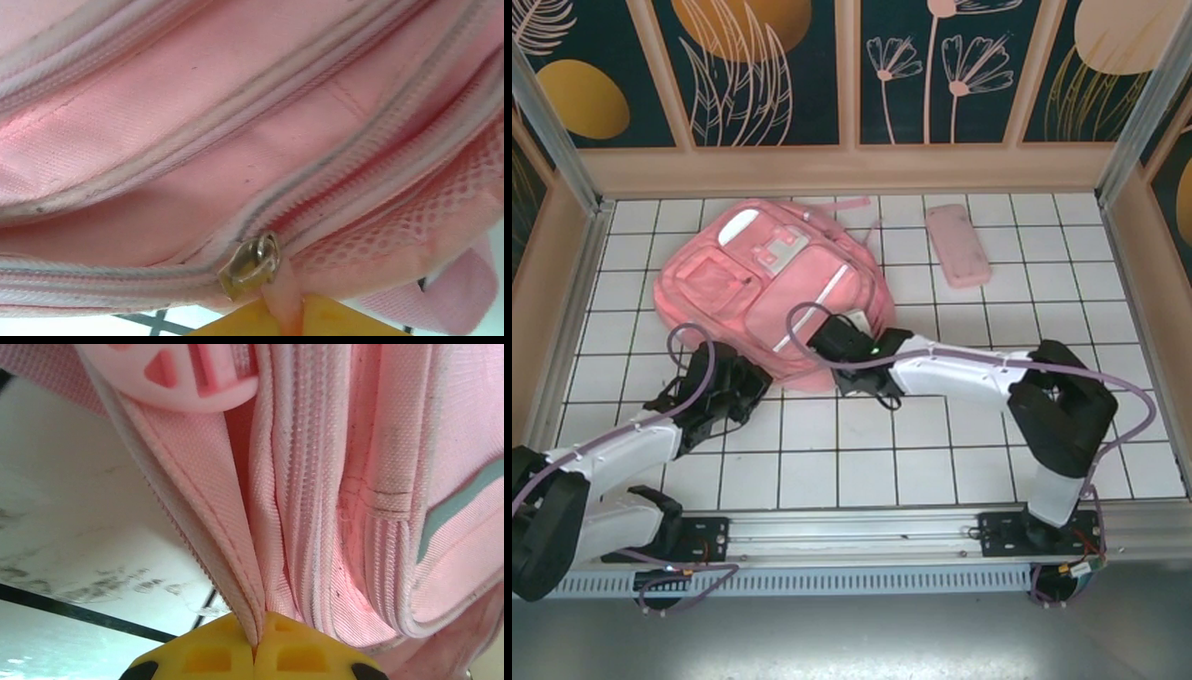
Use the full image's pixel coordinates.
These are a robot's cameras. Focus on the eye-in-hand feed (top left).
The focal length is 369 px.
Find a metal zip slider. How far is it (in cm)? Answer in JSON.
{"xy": [250, 266], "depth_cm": 9.9}
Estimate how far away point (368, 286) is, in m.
0.107
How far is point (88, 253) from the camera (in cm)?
11.1
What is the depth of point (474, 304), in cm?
15.1
